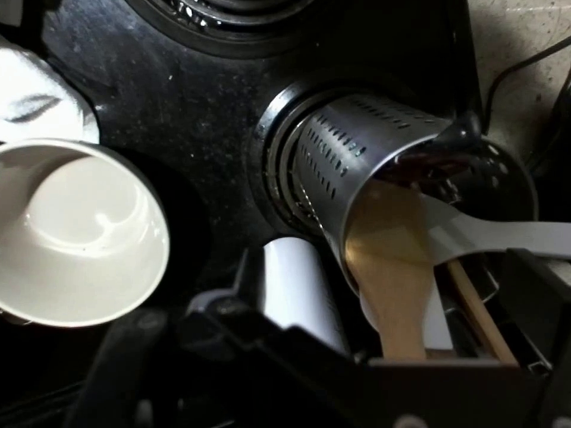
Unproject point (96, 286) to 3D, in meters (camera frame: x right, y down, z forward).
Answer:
(-0.169, 0.065, 0.397)

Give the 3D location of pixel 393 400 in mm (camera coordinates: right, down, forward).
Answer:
(19, 32, 75)

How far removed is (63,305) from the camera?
1.239 ft

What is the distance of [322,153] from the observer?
1.032ft

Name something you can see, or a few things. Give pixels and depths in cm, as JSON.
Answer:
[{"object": "wooden spatula", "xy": [391, 290], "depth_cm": 23.9}]

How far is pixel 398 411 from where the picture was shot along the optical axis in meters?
0.072

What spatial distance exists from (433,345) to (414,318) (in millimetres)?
16

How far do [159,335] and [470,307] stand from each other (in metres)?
0.195

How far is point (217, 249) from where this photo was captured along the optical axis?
0.447 m

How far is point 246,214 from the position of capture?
43.7cm

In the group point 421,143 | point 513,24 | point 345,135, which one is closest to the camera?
point 421,143

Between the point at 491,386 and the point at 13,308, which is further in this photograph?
the point at 13,308

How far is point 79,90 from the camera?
1.232ft

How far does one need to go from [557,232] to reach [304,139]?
0.679 ft

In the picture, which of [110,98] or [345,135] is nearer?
[345,135]

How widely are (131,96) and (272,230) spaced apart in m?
0.181

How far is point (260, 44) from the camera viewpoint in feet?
1.236

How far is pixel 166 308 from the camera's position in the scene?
1.525 ft
